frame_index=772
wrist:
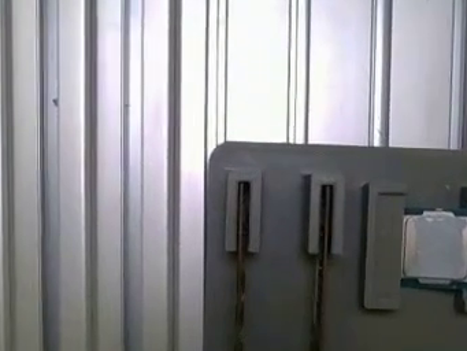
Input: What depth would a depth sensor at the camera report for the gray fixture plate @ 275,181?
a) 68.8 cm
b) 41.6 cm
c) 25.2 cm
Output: c
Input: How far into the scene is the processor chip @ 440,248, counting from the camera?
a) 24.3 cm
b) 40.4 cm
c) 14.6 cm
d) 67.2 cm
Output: a
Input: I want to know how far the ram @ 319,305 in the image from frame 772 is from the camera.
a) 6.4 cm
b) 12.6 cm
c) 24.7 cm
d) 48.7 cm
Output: c
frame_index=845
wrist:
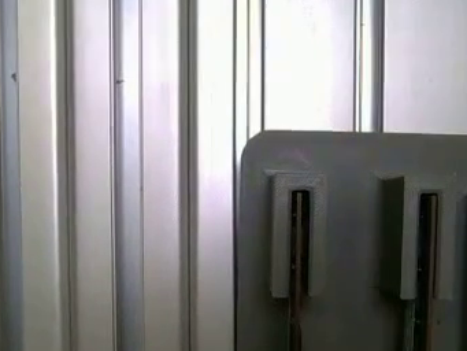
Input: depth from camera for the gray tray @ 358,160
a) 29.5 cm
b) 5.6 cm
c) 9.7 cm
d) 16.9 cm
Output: d
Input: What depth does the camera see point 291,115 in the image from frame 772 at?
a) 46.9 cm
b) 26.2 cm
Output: b
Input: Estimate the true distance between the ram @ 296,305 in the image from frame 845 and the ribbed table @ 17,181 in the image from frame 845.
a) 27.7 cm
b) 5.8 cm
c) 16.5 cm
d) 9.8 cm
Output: d
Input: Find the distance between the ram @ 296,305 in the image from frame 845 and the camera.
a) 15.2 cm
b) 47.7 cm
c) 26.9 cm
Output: a
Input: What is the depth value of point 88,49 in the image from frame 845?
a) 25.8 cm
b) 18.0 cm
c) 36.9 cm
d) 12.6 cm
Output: b
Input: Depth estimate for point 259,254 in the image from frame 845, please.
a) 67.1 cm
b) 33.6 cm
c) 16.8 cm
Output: c
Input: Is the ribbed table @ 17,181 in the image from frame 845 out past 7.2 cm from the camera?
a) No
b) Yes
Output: b
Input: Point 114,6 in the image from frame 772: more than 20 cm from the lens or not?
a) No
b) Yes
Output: b
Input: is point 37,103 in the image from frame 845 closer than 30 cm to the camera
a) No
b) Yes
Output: b
